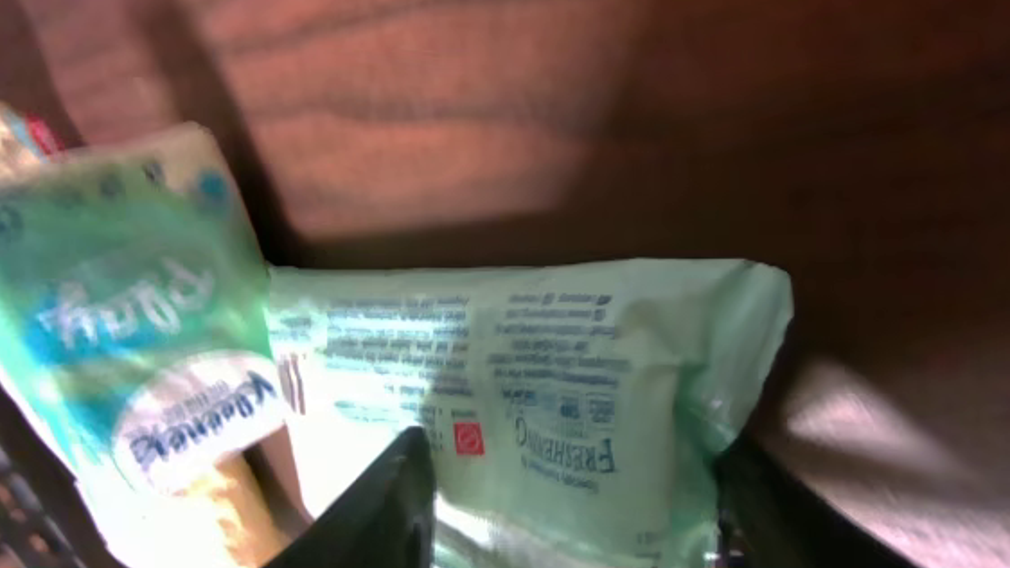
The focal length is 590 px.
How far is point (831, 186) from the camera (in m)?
0.069
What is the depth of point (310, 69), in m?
0.113
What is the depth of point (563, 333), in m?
0.086
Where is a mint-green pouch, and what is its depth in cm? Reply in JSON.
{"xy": [575, 372], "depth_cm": 8.4}
